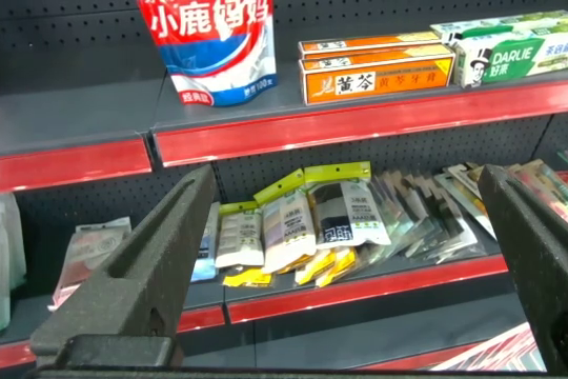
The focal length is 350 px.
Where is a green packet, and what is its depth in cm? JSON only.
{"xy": [510, 56], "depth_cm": 44.2}
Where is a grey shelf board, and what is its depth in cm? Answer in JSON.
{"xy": [75, 95], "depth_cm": 48.9}
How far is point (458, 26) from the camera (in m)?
0.482
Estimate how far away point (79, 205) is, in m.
0.823
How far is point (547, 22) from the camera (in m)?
0.483
